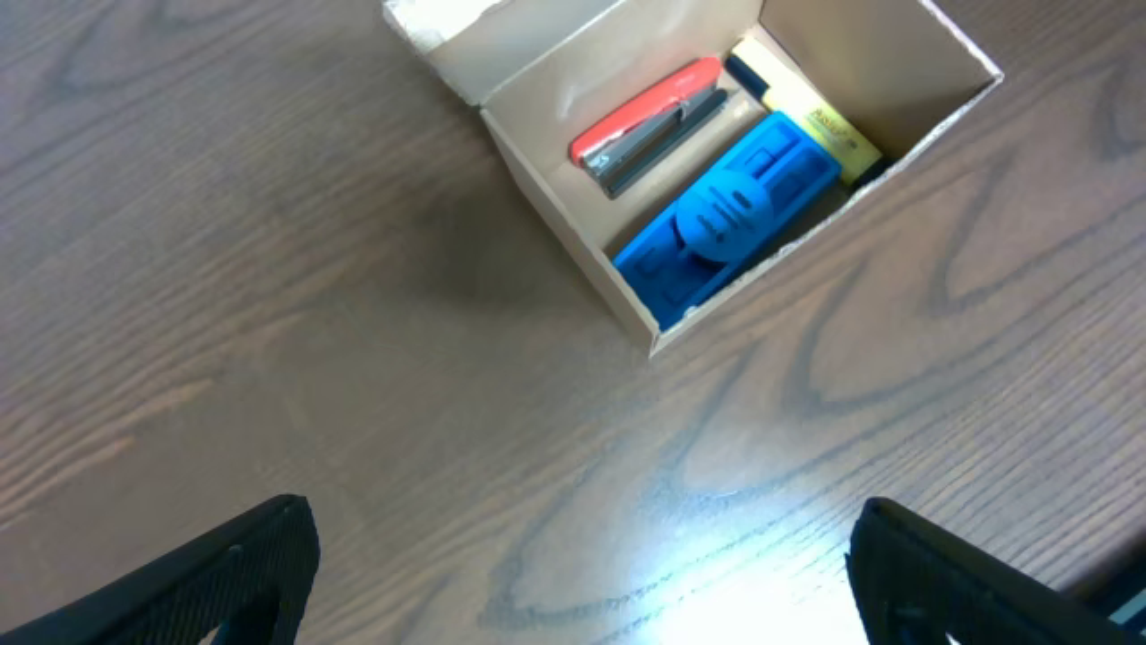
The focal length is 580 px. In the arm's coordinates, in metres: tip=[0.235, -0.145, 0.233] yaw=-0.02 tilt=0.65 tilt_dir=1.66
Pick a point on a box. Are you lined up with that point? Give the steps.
Box: pixel (543, 61)
Going straight down, the gripper lands at: (609, 462)
Error right in the picture ~ -0.028 m
Error up in the picture ~ 0.185 m
Picture right, in the arm's axes = (cos(yaw), sin(yaw)) = (cos(-0.02), sin(-0.02)) = (1.000, -0.020)
Picture up, in the arm's axes = (-sin(yaw), cos(yaw)) = (0.020, 1.000)
Move = error right * picture right + error up * picture up = -0.028 * (1.000, -0.020) + 0.185 * (0.020, 1.000) = (-0.024, 0.186) m
New position = tip + move = (0.235, -0.145) + (-0.024, 0.186) = (0.211, 0.041) m
Length of the move = sqrt((-0.024)**2 + 0.186**2) = 0.188 m
Lined up (within 0.02 m)? 0.188 >= 0.02, so no
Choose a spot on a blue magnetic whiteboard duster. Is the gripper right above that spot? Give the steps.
Blue magnetic whiteboard duster: pixel (690, 251)
Going straight down, the gripper lands at: (609, 462)
Error right in the picture ~ 0.046 m
Error up in the picture ~ 0.115 m
Picture right, in the arm's axes = (cos(yaw), sin(yaw)) = (cos(-0.02), sin(-0.02)) = (1.000, -0.020)
Picture up, in the arm's axes = (-sin(yaw), cos(yaw)) = (0.020, 1.000)
Move = error right * picture right + error up * picture up = 0.046 * (1.000, -0.020) + 0.115 * (0.020, 1.000) = (0.048, 0.114) m
New position = tip + move = (0.235, -0.145) + (0.048, 0.114) = (0.283, -0.031) m
Length of the move = sqrt(0.048**2 + 0.114**2) = 0.124 m
Lined up (within 0.02 m)? 0.124 >= 0.02, so no
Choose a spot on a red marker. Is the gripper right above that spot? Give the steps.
Red marker: pixel (699, 74)
Going straight down, the gripper lands at: (609, 462)
Error right in the picture ~ 0.054 m
Error up in the picture ~ 0.226 m
Picture right, in the arm's axes = (cos(yaw), sin(yaw)) = (cos(-0.02), sin(-0.02)) = (1.000, -0.020)
Picture up, in the arm's axes = (-sin(yaw), cos(yaw)) = (0.020, 1.000)
Move = error right * picture right + error up * picture up = 0.054 * (1.000, -0.020) + 0.226 * (0.020, 1.000) = (0.059, 0.225) m
New position = tip + move = (0.235, -0.145) + (0.059, 0.225) = (0.294, 0.080) m
Length of the move = sqrt(0.059**2 + 0.225**2) = 0.233 m
Lined up (within 0.02 m)? 0.233 >= 0.02, so no
